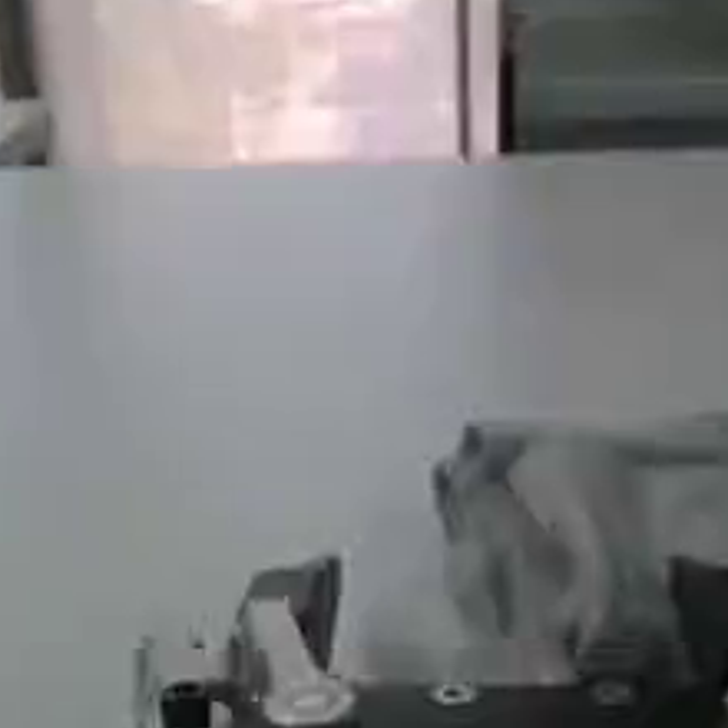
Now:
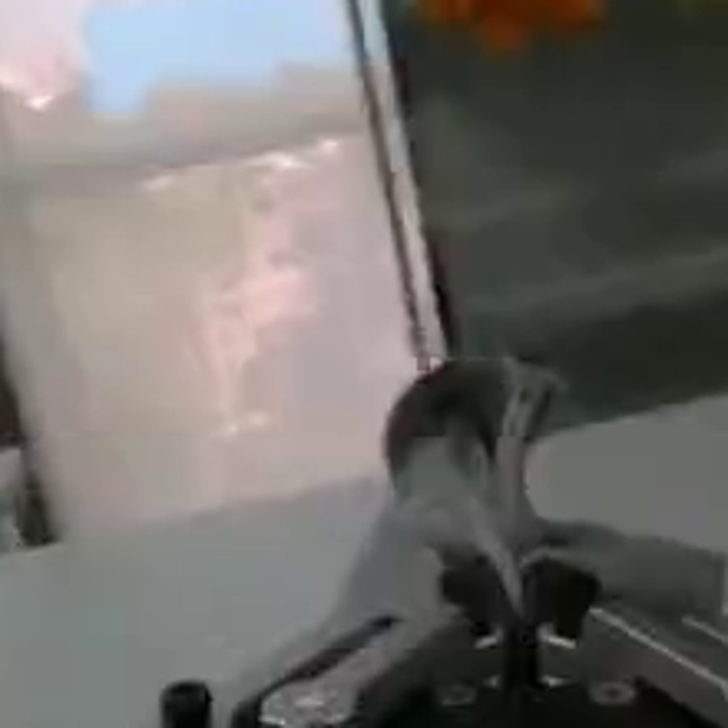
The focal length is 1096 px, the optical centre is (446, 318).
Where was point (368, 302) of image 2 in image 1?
[418, 90]
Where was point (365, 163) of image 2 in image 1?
out of view
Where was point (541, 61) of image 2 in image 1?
out of view
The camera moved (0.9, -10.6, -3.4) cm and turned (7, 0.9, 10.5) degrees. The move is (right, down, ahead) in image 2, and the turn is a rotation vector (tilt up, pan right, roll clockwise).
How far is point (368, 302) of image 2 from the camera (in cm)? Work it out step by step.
Same point in image 1: (418, 90)
Lens distortion: small
With the camera's turn undone = (418, 90) rotated by (-7, -0.9, -10.5) degrees = (373, 236)
Parallax in y = 236 - 302 = -66 px
Pixels from centre = 236 - 318 = -82 px
Depth = (focal length × move down - pixels from centre × move ahead) / parallax = (1096 × (-10.6) - (-82) × (-3.4)) / (-66) = (-11617.6 - 278.8) / (-66) = -11896.4 / (-66) = 180.2 cm
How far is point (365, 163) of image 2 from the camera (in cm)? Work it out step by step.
Same point in image 1: out of view, so can't triangulate
Depth ≈ 173.4 cm
